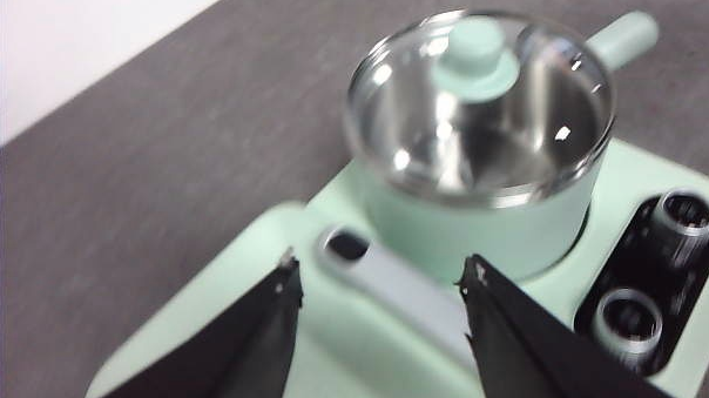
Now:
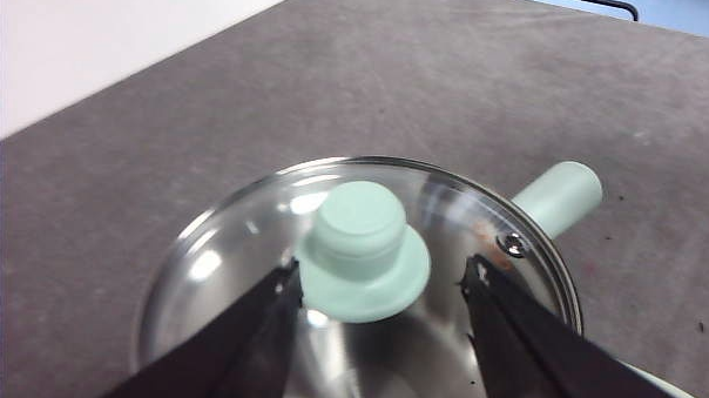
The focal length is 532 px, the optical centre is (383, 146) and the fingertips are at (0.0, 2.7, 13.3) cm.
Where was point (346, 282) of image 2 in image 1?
[466, 78]
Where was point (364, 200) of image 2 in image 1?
[479, 27]
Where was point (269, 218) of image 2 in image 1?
[416, 54]
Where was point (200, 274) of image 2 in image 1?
[379, 80]
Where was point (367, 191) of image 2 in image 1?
[481, 23]
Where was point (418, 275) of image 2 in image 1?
[510, 75]
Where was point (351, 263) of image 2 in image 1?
[470, 67]
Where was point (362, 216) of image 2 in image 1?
[478, 37]
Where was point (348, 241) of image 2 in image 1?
[469, 52]
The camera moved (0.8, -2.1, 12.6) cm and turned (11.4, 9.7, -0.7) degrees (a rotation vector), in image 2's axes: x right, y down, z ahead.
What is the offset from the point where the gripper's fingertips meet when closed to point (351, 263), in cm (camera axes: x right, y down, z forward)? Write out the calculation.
Match in image 1: (470, 67)
Lens distortion: small
Without the rotation = (470, 67) rotated by (-11.4, -9.7, 0.7) degrees = (379, 175)
Parallax in y = 175 - 263 = -88 px
Pixels from centre = 175 - 146 = 29 px
Depth = (focal length × move down - pixels from centre × move ahead) / parallax = (532 × (-2.1) - 29 × 12.6) / (-88) = (-1117.2 - 365.4) / (-88) = -1482.6 / (-88) = 16.8 cm
Right of the camera = (x - centre x) × depth / focal length = (351 - 383) × 16.8 / 532 = -1.0 cm
Down from the camera = (y - centre y) × depth / focal length = (263 - 146) × 16.8 / 532 = 3.7 cm
Offset = (right, down, depth) - fingertips = (-1.0, 3.7, 16.8) - (0.0, 2.7, 13.3) = (-1.0, 1.0, 3.5) cm
Is that point where the fingertips would close? no
